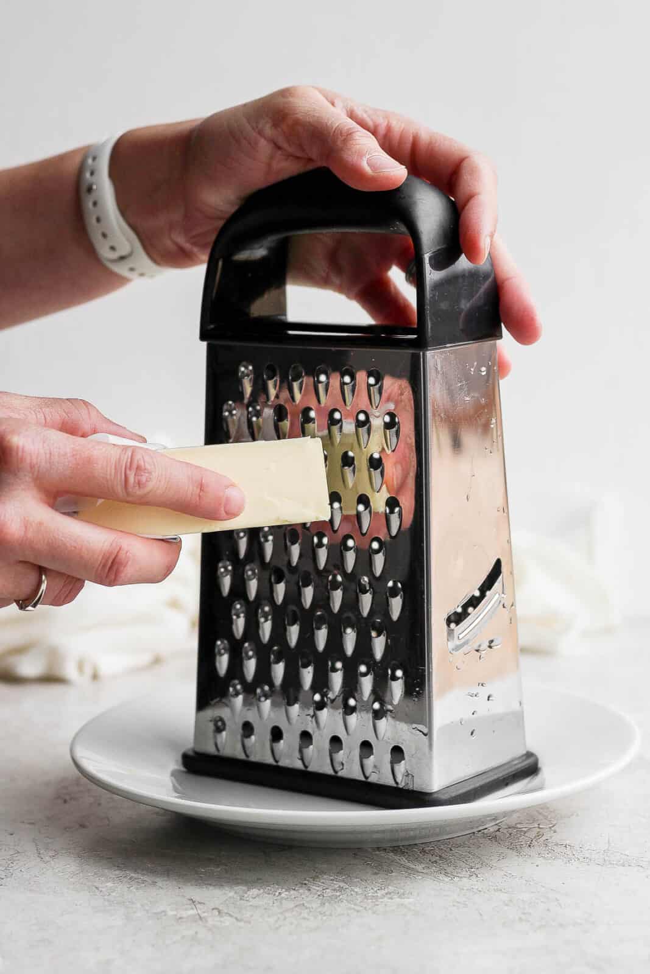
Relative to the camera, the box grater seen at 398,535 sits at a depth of 24.6 in.
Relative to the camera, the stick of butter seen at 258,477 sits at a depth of 23.5 in.
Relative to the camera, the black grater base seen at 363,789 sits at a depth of 24.9 in.
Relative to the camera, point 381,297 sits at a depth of 30.8 in.
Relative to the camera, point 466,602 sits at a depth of 25.0 in.
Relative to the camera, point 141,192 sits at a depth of 32.2 in.
